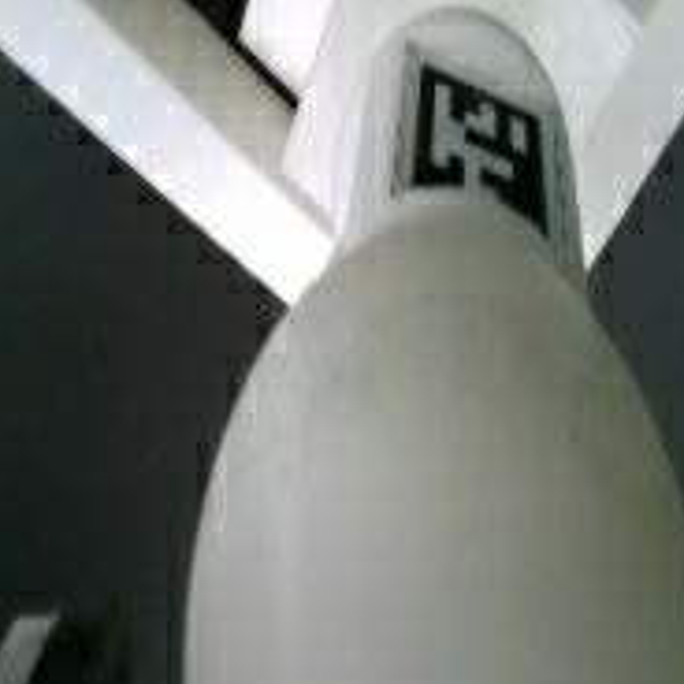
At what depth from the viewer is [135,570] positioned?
0.29 metres

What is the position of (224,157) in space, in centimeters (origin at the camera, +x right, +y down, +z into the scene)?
(-3.3, -2.9, 16.5)

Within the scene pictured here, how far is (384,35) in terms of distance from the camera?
0.405ft

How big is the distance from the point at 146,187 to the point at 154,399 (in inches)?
2.28

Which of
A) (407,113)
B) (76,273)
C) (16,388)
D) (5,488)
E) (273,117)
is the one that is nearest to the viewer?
(407,113)

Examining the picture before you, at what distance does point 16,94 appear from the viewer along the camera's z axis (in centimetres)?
20.2

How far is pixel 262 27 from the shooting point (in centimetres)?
18.2

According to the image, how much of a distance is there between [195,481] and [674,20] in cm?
20.6

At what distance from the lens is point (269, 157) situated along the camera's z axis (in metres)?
0.17

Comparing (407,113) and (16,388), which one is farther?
(16,388)

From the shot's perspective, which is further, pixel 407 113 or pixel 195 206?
pixel 195 206

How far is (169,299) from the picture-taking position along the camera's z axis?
22.9 cm

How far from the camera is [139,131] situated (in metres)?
0.16

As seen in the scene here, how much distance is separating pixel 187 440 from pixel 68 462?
0.06 meters

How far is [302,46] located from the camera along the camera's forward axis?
0.18 metres

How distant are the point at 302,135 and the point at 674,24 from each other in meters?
0.10

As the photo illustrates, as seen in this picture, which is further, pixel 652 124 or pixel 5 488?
pixel 5 488

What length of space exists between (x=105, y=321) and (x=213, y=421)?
48 mm

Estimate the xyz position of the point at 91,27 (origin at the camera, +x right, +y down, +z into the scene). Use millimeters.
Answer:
(-65, -46, 155)

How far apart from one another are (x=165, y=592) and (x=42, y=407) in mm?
78

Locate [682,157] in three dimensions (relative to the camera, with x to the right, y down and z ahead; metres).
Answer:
(0.114, -0.035, 0.196)

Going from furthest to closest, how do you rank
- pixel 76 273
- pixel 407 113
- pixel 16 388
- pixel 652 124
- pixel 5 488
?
1. pixel 5 488
2. pixel 16 388
3. pixel 76 273
4. pixel 652 124
5. pixel 407 113

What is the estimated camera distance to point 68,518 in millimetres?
278
